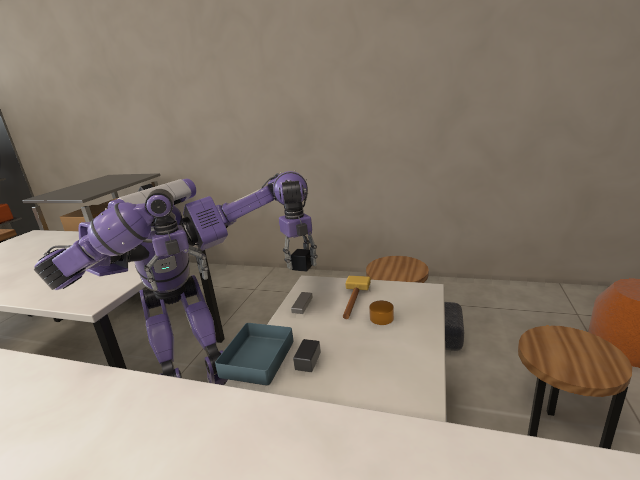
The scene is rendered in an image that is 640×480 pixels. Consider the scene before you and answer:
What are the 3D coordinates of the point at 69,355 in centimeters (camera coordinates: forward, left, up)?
(268.0, 180.2, -83.1)

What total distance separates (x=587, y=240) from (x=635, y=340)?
972 mm

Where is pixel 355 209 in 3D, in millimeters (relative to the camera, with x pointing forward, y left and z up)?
(3258, -310, 267)

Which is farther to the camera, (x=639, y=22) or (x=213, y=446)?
(x=639, y=22)

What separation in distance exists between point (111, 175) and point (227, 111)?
1.316 metres

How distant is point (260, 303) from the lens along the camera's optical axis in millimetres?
3116

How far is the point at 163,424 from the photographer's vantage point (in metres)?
0.988

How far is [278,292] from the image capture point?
10.700 feet

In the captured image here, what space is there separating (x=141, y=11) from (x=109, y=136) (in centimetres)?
121.5

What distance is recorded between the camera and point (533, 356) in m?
1.576

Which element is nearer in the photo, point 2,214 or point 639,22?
point 639,22

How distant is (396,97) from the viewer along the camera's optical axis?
2.817m

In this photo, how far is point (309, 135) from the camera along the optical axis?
122.85 inches

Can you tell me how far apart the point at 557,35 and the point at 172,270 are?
272.8cm

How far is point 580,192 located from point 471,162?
31.13 inches

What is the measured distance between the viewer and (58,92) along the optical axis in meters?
3.671

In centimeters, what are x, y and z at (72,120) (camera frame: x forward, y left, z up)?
(375.3, 249.4, 120.4)

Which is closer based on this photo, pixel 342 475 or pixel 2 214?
pixel 342 475

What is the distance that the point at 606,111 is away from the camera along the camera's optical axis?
2484 millimetres

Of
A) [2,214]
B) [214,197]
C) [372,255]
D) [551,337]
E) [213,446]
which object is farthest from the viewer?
[2,214]

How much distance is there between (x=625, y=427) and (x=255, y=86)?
10.575 feet

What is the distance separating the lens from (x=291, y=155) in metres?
3.234

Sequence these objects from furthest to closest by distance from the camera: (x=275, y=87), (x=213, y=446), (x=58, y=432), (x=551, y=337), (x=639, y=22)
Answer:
1. (x=275, y=87)
2. (x=639, y=22)
3. (x=551, y=337)
4. (x=58, y=432)
5. (x=213, y=446)
